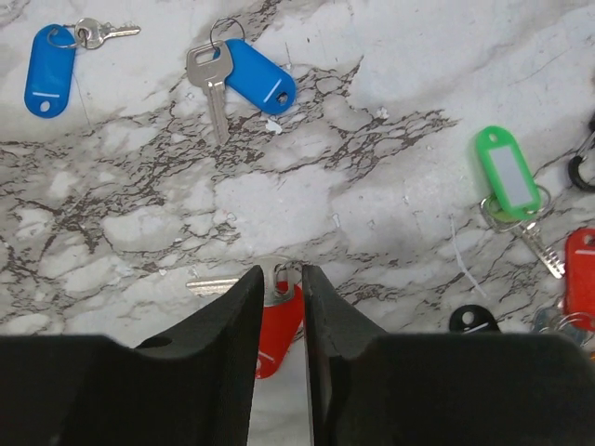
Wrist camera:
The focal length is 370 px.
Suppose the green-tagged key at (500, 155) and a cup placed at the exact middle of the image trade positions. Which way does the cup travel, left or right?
Right.
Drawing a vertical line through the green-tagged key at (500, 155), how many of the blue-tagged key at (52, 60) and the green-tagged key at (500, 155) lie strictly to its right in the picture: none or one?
None.
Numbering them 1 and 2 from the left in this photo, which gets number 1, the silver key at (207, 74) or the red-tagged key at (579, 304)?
The silver key.
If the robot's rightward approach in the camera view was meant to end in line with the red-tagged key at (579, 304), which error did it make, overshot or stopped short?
Stopped short.
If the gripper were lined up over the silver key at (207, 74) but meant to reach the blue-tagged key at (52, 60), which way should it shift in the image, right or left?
Left.
